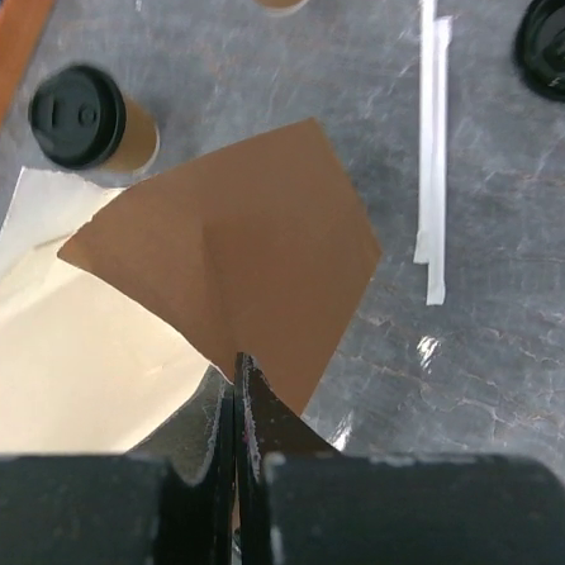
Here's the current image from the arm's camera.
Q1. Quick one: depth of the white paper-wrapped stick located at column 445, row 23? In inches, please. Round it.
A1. 16 inches

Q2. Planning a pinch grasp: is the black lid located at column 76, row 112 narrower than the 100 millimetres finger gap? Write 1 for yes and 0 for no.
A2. 1

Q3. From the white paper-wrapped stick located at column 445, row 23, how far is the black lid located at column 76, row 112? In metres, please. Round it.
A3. 0.31 metres

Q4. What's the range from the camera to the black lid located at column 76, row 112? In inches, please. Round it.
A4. 16 inches

